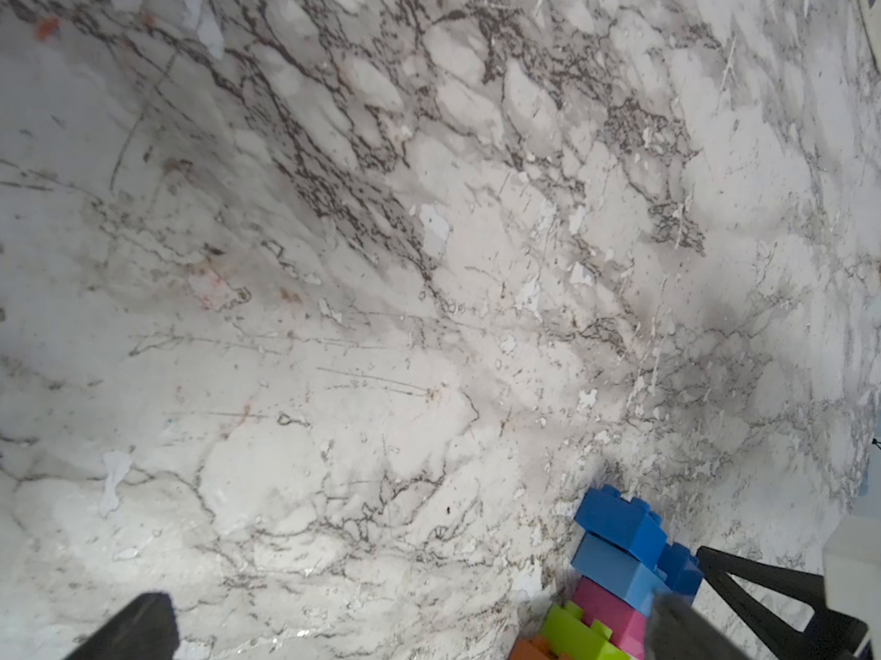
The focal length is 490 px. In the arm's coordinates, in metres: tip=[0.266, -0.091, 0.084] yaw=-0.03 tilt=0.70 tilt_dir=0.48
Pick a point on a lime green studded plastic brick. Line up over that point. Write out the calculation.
Lime green studded plastic brick: at (576, 642)
Going straight down, the gripper lands at: (268, 483)
Error right in the image: about 0.142 m
Error up in the image: about -0.107 m
Image right, in the arm's axes = (cos(yaw), sin(yaw)) = (cos(-0.03), sin(-0.03)) = (1.000, -0.030)
Image up, in the arm's axes = (-sin(yaw), cos(yaw)) = (0.030, 1.000)
Move = error right * image right + error up * image up = 0.142 * (1.000, -0.030) + (-0.107) * (0.030, 1.000) = (0.139, -0.111) m
Target = tip + move = (0.266, -0.091) + (0.139, -0.111) = (0.405, -0.202) m
Distance to move = sqrt(0.139^2 + (-0.111)^2) = 0.178 m
Already lined up (within 0.02 m)? 0.178 >= 0.02, so no
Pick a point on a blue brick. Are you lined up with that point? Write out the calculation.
Blue brick: at (623, 522)
Going straight down, the gripper lands at: (268, 483)
Error right in the image: about 0.171 m
Error up in the image: about -0.056 m
Image right, in the arm's axes = (cos(yaw), sin(yaw)) = (cos(-0.03), sin(-0.03)) = (1.000, -0.030)
Image up, in the arm's axes = (-sin(yaw), cos(yaw)) = (0.030, 1.000)
Move = error right * image right + error up * image up = 0.171 * (1.000, -0.030) + (-0.056) * (0.030, 1.000) = (0.169, -0.061) m
Target = tip + move = (0.266, -0.091) + (0.169, -0.061) = (0.435, -0.152) m
Distance to move = sqrt(0.169^2 + (-0.061)^2) = 0.180 m
Lined up (within 0.02 m)? 0.180 >= 0.02, so no
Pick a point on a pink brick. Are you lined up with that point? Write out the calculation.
Pink brick: at (600, 606)
Going straight down, the gripper lands at: (268, 483)
Error right in the image: about 0.162 m
Error up in the image: about -0.098 m
Image right, in the arm's axes = (cos(yaw), sin(yaw)) = (cos(-0.03), sin(-0.03)) = (1.000, -0.030)
Image up, in the arm's axes = (-sin(yaw), cos(yaw)) = (0.030, 1.000)
Move = error right * image right + error up * image up = 0.162 * (1.000, -0.030) + (-0.098) * (0.030, 1.000) = (0.159, -0.103) m
Target = tip + move = (0.266, -0.091) + (0.159, -0.103) = (0.425, -0.194) m
Distance to move = sqrt(0.159^2 + (-0.103)^2) = 0.189 m
Lined up (within 0.02 m)? 0.189 >= 0.02, so no
